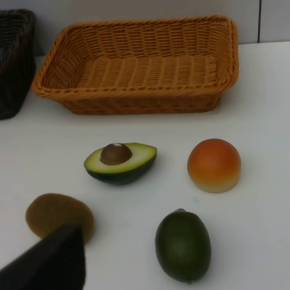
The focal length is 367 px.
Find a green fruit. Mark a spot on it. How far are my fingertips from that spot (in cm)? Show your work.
Where the fingertips would meet: at (202, 237), depth ~ 12.0 cm
Green fruit: at (183, 245), depth ~ 35.1 cm
Forward = object depth - fingertip depth = 35.1 - 12.0 = 23.1 cm
Right of the fingertips ~ -1.3 cm
Down from the fingertips ~ 6.5 cm
Distance = sqrt(forward**2 + right**2 + down**2) = sqrt(23.1**2 + (-1.3)**2 + 6.5**2) = 24.0 cm
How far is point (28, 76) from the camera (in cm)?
62.4
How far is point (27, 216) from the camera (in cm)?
40.6
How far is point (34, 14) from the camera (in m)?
0.639
